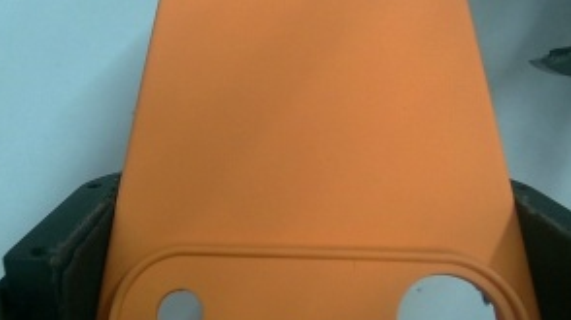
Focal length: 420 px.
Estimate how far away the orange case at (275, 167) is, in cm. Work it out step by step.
Actual span: about 6.8 cm
Edge pixels: (126, 168), (504, 167)
Apparent span = sqrt((504 - 126)^2 + (168 - 167)^2) = 378 px
Distance = focal length * actual span / apparent span = 420 * 6.8 / 378 = 7.6 cm
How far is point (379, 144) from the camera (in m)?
0.076
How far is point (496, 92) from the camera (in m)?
0.180
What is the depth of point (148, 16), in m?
0.190
